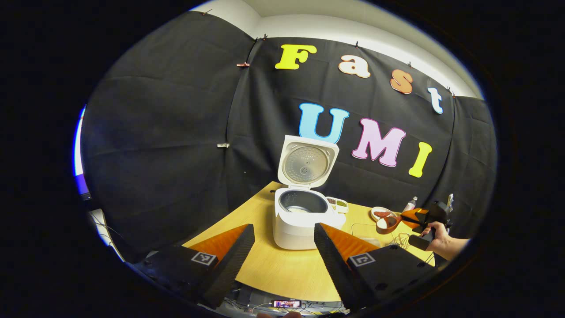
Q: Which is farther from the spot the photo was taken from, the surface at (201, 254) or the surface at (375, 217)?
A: surface at (375, 217)
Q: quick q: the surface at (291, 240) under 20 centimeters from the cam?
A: nope
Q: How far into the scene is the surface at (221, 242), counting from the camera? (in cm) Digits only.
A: 9.6
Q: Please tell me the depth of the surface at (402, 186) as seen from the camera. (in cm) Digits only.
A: 77.8
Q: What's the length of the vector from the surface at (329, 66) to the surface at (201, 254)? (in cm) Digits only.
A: 114.7
